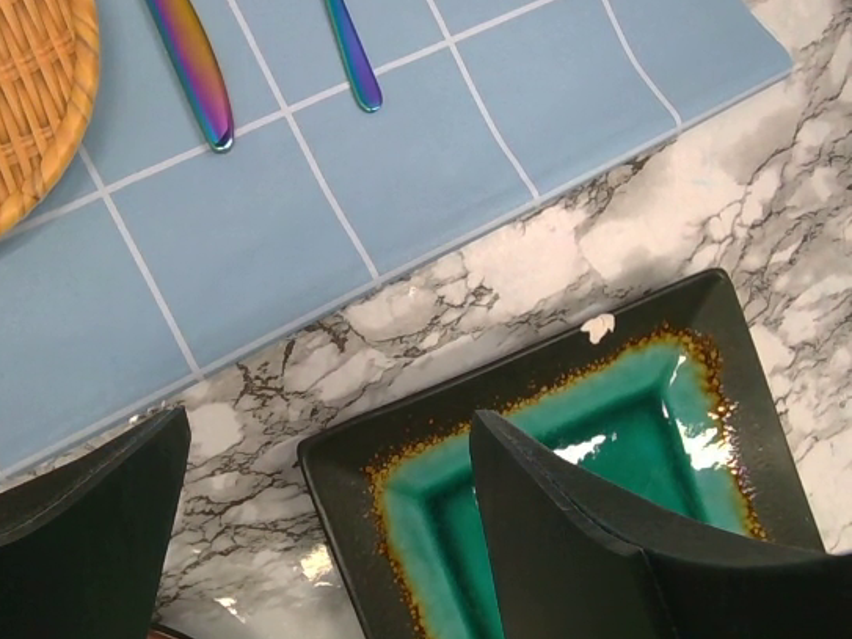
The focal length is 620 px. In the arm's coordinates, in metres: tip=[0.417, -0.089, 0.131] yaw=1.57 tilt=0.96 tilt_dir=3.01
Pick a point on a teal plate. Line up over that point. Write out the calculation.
Teal plate: at (642, 454)
Going straight down, the gripper lands at: (290, 413)
Offset right in the image ≈ 0.160 m
Offset up in the image ≈ -0.020 m
Image right, in the arm's axes = (cos(yaw), sin(yaw)) = (cos(1.57), sin(1.57)) = (0.001, 1.000)
Image up, in the arm's axes = (-sin(yaw), cos(yaw)) = (-1.000, 0.001)
Move = offset right × image right + offset up × image up = 0.160 × (0.001, 1.000) + (-0.020) × (-1.000, 0.001) = (0.020, 0.160) m
Target = tip + move = (0.417, -0.089) + (0.020, 0.160) = (0.437, 0.071) m
Distance to move = √(0.020² + 0.160²) = 0.161 m
Lined up to begin with (within 0.02 m)? 0.161 ≥ 0.02, so no
